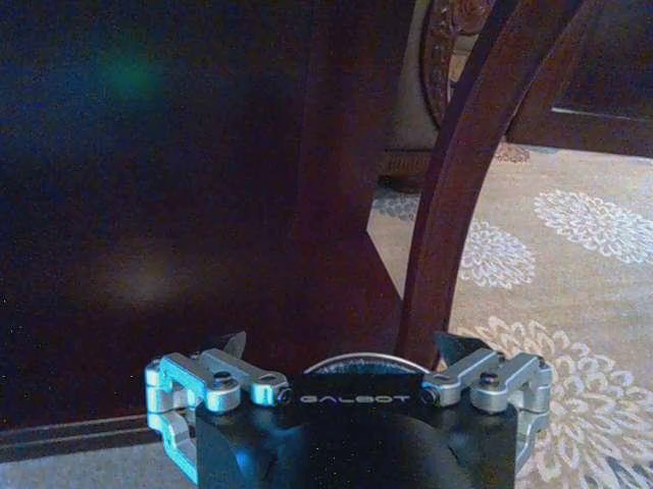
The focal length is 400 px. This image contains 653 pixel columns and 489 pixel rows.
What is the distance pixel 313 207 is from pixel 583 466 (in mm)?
686

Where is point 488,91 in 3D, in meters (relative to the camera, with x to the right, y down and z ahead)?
(0.175, -0.166, 0.419)

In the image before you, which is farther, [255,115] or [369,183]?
[369,183]

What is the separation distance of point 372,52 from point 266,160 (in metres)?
0.288

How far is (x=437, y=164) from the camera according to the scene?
0.492 m

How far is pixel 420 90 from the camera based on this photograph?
1.101 m

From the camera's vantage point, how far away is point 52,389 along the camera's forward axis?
597 millimetres

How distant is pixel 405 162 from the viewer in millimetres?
1218

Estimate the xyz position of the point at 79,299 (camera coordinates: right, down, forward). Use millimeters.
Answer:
(-430, 91, 700)

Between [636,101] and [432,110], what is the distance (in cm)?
126.9

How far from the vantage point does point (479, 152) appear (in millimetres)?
469

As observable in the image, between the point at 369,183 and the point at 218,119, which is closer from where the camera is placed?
the point at 218,119

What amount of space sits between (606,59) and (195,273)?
1.871 meters

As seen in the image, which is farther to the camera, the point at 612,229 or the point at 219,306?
the point at 612,229

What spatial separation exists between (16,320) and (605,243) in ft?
4.977

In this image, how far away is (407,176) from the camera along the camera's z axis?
4.237 feet

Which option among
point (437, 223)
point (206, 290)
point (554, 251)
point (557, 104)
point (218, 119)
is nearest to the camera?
point (437, 223)

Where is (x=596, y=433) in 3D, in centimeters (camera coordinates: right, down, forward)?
(49.6, 33.7, 71.7)

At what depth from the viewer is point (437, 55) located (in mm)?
1026

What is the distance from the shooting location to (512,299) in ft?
3.207

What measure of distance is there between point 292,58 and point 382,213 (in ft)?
1.951

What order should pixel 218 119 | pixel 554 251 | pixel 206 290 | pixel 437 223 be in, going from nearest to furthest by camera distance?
1. pixel 437 223
2. pixel 218 119
3. pixel 206 290
4. pixel 554 251

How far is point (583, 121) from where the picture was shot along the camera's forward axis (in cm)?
178.6
